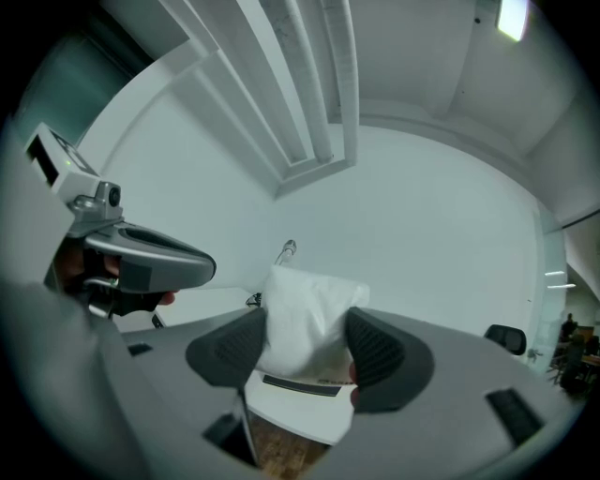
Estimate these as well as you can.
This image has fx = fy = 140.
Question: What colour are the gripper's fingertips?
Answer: Dark grey or black

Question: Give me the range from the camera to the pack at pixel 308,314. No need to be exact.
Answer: 9 cm

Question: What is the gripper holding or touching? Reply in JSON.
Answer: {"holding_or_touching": "a soft-looking white packet or pouch"}

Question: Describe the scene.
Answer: A wide fisheye view shows a room with pale walls, pipes near the ceiling and a bright ceiling light. In the foreground are two dark, ridged gripper fingers, with another grey gripper-like device on the left. A white table and a patch of brown floor are visible below, and people can be seen in the background at the far right.

